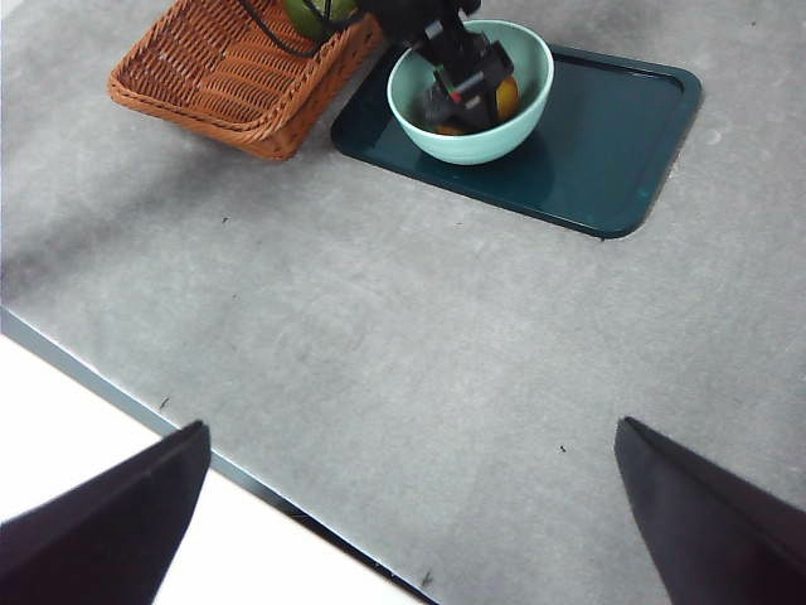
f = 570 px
### How far to the side of the end effector does the tray at <588, 173> lie?
12.9 centimetres to the right

### what in-plane offset gets the end effector aligned with the mint-teal bowl at <412, 74> in the wrist cam view
0.1 centimetres to the left, 7.6 centimetres up

### Would a 70 centimetres advance of the TCP along its approach vector fall short of the mint-teal bowl at <412, 74>? Return a boolean.
False

